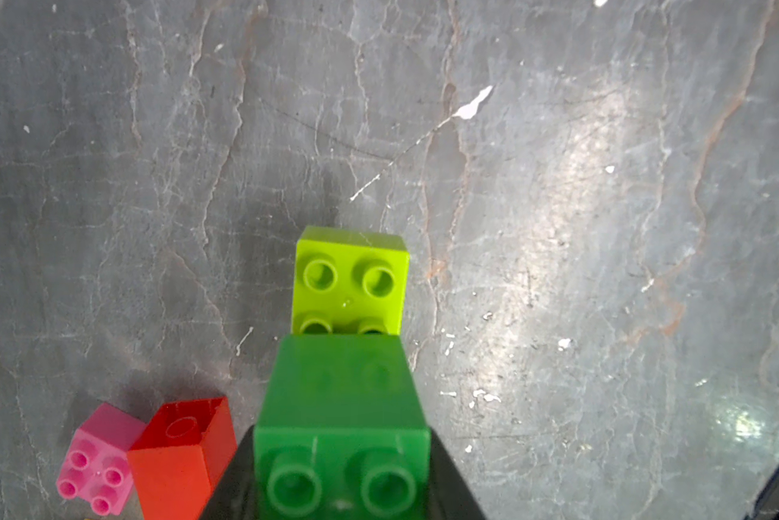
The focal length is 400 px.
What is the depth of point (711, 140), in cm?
15.4
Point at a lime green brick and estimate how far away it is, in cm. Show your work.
Location: (352, 280)
Opposite edges: (295, 280), (406, 287)
Span in pixels = √((406 - 295)² + (287 - 280)²) = 111 px
True span ≈ 3.1 cm
Distance from the camera = focal length · true span / span in pixels = 400 · 3.1 / 111 = 11.2 cm
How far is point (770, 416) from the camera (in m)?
0.176
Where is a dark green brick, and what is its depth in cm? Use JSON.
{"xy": [341, 465], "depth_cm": 7.1}
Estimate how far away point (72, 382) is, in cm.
19.1
